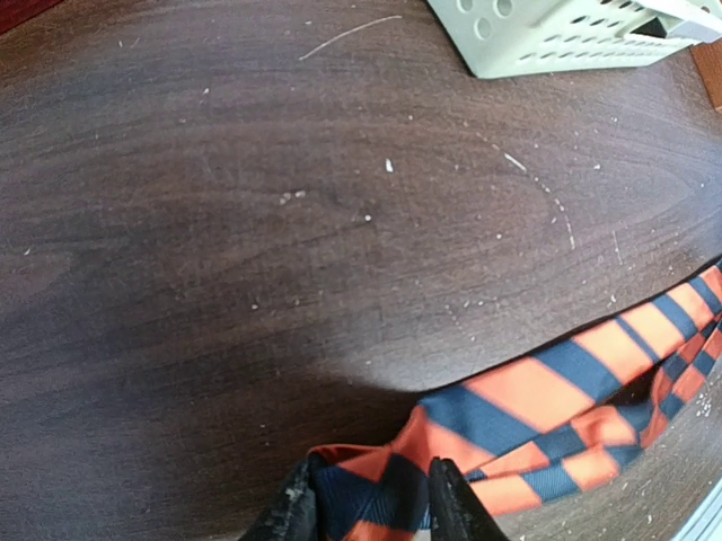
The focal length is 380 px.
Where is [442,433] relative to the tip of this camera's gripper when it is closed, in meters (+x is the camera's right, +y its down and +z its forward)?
(0.024, 0.002, 0.033)

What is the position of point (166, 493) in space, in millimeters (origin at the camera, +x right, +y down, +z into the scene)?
(-67, 69, 99)

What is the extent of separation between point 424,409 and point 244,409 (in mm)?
61

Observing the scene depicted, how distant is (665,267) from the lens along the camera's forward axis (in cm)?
18.7

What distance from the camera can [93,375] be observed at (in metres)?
0.095

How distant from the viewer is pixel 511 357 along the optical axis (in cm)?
14.3

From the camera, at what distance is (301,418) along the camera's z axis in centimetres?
11.6

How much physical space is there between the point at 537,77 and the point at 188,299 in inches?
7.43

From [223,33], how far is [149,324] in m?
0.109

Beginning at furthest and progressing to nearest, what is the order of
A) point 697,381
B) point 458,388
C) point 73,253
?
point 697,381, point 458,388, point 73,253

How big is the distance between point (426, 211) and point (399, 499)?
0.320 feet

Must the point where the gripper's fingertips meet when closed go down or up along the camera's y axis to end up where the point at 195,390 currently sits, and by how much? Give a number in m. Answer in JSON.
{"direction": "up", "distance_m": 0.018}

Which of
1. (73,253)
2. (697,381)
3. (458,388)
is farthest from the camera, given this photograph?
(697,381)

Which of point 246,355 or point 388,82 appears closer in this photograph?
point 246,355

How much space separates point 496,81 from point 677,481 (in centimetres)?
29.3

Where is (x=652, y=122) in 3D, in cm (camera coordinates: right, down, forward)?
(19.9, -11.3, 20.2)

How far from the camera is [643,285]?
0.581ft

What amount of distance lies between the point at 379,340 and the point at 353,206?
46 mm

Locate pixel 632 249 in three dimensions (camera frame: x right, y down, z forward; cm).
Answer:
(14.4, -1.8, 17.6)

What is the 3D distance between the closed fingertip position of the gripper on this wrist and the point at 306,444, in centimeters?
3.1

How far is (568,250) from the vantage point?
157 mm

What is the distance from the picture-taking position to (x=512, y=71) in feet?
0.470

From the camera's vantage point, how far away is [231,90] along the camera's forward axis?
0.116 m

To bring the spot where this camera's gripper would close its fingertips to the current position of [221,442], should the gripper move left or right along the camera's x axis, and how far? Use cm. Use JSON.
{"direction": "left", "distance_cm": 4.9}

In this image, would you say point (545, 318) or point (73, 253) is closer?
point (73, 253)

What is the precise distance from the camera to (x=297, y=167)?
4.79 inches

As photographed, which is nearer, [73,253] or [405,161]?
[73,253]
